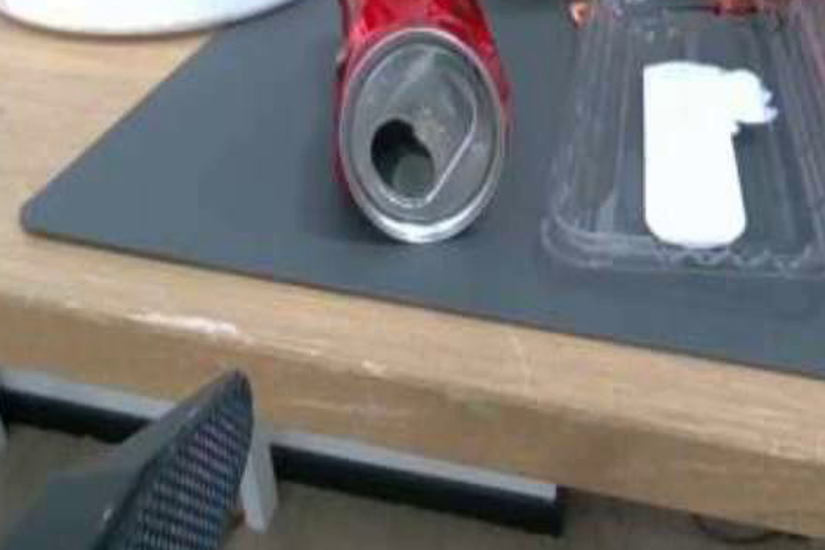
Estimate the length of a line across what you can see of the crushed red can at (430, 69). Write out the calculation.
True size ≈ 5.2 cm
Edges: (338, 69), (503, 69)
Size in the image = 503 - 338 = 165 px
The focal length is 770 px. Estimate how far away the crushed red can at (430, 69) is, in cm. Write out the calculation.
Depth = focal length × true size / size in the image = 770 × 5.2 / 165 = 24.3 cm
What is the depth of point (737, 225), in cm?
26.0
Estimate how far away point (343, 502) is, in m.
1.193
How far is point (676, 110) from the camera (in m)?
0.320
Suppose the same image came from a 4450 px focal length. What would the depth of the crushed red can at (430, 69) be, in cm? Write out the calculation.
Depth = focal length × true size / size in the image = 4450 × 5.2 / 165 = 140.2 cm
